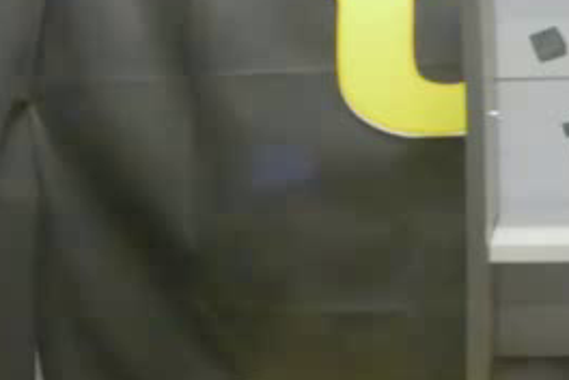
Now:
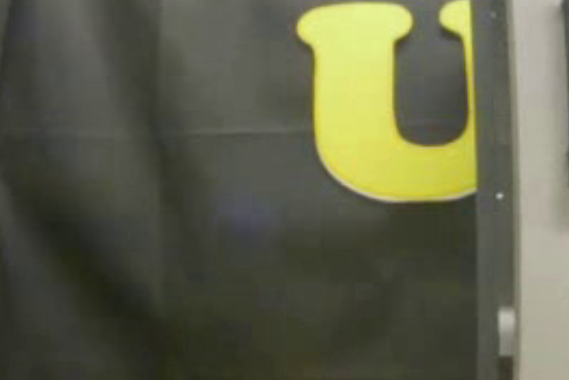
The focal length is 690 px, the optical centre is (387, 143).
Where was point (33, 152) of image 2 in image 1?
[72, 97]
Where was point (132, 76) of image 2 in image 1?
[166, 24]
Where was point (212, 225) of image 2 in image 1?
[241, 162]
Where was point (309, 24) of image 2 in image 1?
out of view
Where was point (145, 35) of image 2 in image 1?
out of view
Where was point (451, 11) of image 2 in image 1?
out of view
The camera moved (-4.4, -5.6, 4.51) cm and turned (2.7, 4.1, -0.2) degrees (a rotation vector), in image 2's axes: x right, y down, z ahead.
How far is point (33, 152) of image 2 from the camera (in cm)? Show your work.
Same point in image 1: (72, 97)
Lens distortion: too large to triangulate
Depth ≈ 100.8 cm
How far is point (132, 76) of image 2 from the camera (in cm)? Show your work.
Same point in image 1: (166, 24)
Lens distortion: too large to triangulate
Depth ≈ 104.5 cm
